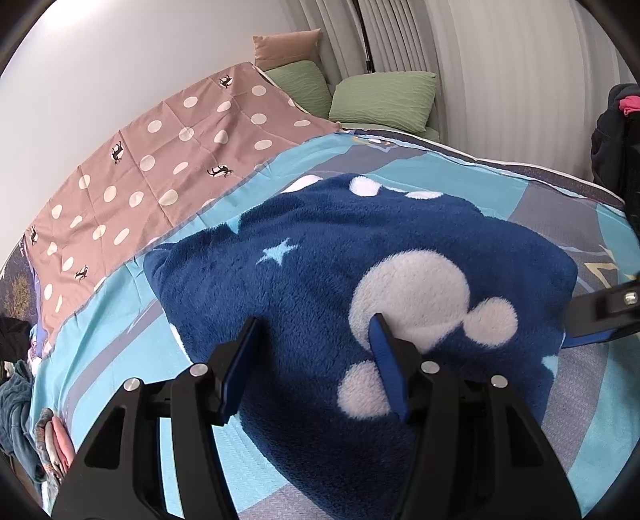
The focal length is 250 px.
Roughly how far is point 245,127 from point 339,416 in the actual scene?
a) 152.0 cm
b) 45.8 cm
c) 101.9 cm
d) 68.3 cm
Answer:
c
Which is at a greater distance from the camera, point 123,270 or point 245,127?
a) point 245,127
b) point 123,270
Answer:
a
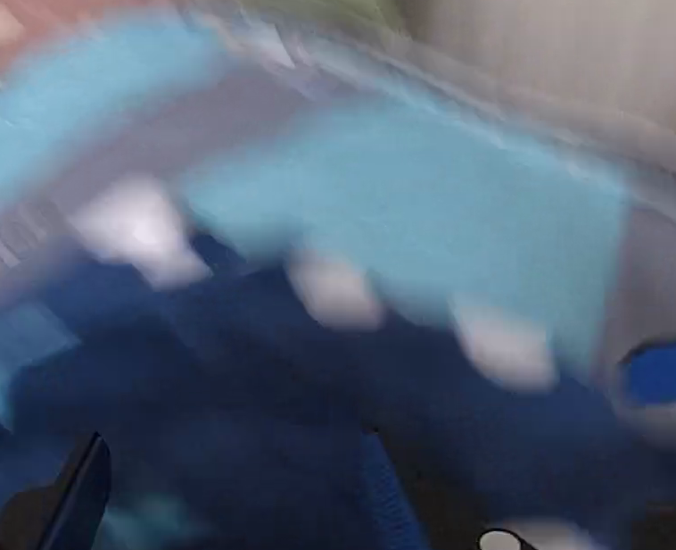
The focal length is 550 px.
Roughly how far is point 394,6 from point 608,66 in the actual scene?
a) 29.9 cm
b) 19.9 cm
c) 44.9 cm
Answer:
c
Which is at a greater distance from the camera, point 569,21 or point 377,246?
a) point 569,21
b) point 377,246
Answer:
a
